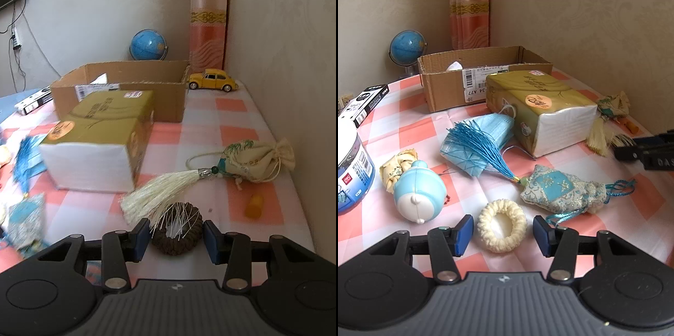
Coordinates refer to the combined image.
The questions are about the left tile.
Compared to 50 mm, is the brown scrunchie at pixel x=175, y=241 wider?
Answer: Nope.
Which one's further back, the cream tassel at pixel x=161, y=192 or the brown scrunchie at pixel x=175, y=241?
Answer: The cream tassel is farther.
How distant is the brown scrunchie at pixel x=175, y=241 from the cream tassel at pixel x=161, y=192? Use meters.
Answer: Somewhere around 0.055 m.
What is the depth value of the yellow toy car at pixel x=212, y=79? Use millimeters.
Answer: Roughly 402 mm.
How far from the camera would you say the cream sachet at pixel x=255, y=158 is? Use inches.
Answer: About 7.9 in from the camera.
